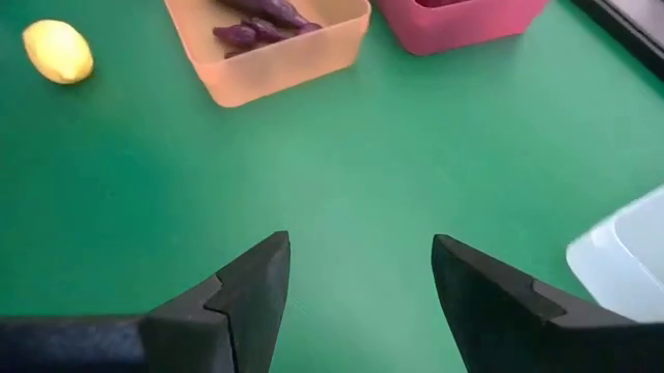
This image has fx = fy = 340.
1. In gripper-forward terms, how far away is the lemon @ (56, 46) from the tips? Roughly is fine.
Still 10 in.
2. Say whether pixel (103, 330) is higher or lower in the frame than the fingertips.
In the frame, pixel (103, 330) appears lower than the fingertips.
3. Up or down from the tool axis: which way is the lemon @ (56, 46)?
Go up.
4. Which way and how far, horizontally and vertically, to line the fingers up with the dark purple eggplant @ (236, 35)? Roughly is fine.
I'd say 5 in left and 3 in up.
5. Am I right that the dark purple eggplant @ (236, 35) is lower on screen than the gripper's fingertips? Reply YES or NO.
NO.
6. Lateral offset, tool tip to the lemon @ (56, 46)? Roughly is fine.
That's 11 in left.
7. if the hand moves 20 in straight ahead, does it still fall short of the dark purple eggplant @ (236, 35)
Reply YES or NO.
NO.
